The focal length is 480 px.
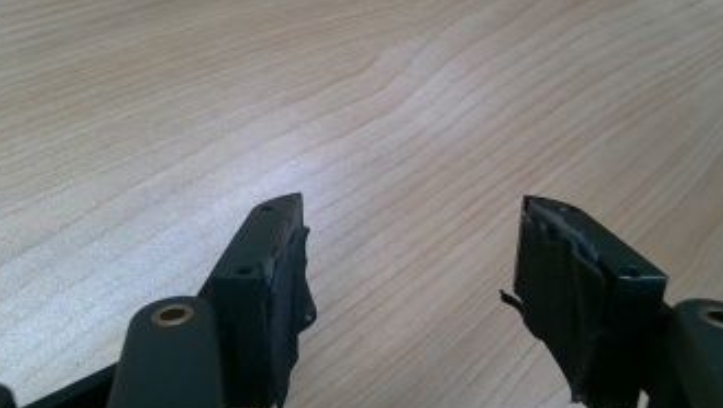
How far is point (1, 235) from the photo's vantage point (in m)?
0.126

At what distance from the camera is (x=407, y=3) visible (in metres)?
0.202

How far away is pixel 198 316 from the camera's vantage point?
2.71 inches

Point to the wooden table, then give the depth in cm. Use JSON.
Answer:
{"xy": [229, 71], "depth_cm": 16.5}

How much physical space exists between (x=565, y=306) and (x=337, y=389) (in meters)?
0.078

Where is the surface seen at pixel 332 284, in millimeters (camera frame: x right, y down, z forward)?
(-9, 25, 149)

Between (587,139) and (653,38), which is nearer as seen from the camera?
(587,139)

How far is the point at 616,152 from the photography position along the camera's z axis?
8.24 inches

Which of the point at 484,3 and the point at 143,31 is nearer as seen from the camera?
the point at 143,31

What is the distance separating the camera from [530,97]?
205 millimetres

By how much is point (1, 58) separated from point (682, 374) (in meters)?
0.182

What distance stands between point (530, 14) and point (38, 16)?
0.640 feet

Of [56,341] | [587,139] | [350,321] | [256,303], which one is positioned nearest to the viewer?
[256,303]

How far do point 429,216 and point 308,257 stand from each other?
0.153 ft

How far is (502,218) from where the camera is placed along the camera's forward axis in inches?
6.99

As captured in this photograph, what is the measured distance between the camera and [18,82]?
142mm

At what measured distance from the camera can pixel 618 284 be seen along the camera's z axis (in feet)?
0.229

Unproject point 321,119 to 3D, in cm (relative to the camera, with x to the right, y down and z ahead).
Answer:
(-1.4, -2.9, 16.9)
